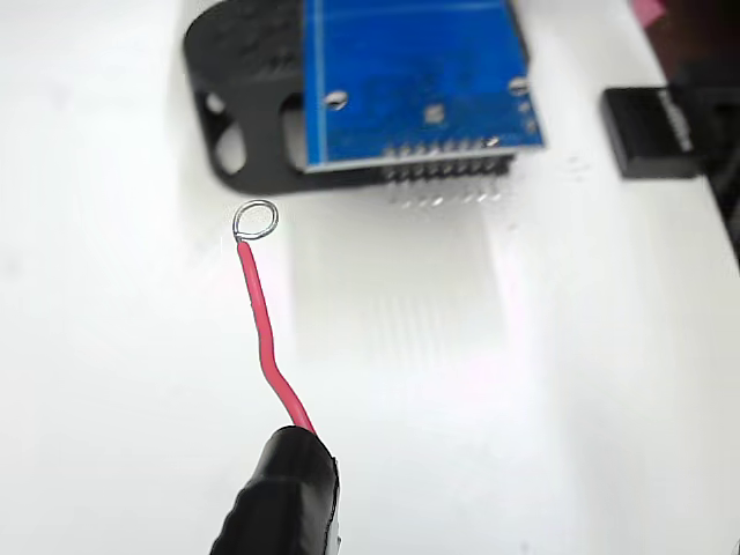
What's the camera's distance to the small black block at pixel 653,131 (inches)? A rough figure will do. The camera is 15 in from the small black block at pixel 653,131.
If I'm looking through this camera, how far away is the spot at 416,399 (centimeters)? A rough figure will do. Roughly 32 cm.
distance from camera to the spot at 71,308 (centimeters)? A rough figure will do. Maybe 34 cm.
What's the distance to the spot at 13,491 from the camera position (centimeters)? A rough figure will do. 29 cm or so.
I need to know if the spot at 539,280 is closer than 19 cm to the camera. no
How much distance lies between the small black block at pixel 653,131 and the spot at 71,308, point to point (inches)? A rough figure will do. About 12 in.
